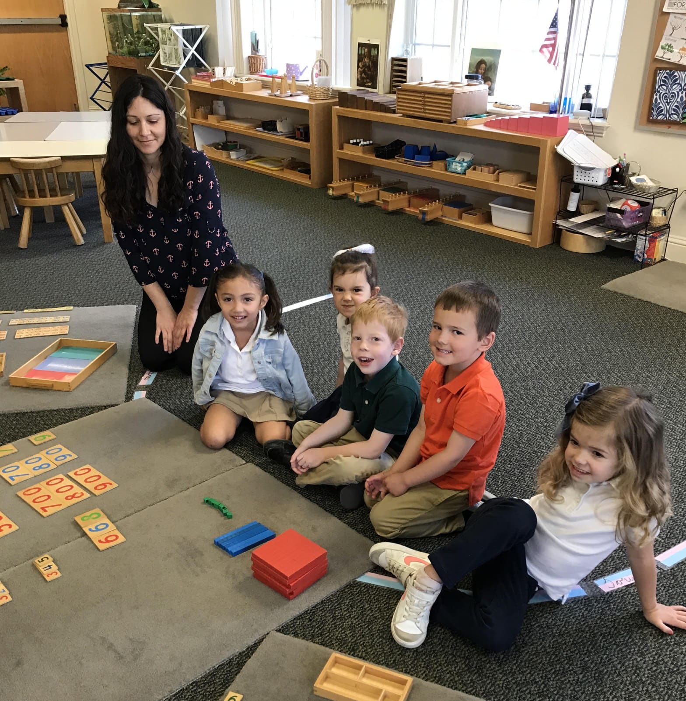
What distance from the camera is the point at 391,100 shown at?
4.59 meters

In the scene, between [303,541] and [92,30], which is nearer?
[303,541]

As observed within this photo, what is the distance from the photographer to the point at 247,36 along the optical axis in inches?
244

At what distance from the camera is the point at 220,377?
2252 millimetres

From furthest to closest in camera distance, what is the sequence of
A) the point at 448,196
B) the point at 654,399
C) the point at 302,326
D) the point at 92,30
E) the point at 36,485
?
the point at 92,30 → the point at 448,196 → the point at 302,326 → the point at 654,399 → the point at 36,485

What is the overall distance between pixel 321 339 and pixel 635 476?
1693 millimetres

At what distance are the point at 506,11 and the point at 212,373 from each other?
3.21 metres

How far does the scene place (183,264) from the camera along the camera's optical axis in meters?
2.64

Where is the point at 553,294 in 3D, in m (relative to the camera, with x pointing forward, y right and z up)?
(3.30, 1.01, 0.27)

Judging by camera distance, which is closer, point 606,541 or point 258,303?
point 606,541

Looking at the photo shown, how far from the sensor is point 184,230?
8.47 ft

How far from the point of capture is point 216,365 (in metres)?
2.17

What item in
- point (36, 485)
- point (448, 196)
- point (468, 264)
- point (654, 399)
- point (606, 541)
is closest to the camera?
point (606, 541)

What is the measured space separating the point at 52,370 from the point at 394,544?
1.60 meters

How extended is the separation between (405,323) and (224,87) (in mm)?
4678

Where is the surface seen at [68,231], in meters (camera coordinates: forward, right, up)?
(4.32, -1.72, 0.74)

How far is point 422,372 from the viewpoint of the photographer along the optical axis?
102 inches

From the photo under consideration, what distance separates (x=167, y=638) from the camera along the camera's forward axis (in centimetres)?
146

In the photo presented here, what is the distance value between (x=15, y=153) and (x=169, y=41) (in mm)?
2807

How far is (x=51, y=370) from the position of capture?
102 inches

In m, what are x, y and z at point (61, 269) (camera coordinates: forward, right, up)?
(3.70, -1.51, 0.43)

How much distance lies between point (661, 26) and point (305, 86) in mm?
2903

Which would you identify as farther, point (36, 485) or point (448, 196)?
point (448, 196)
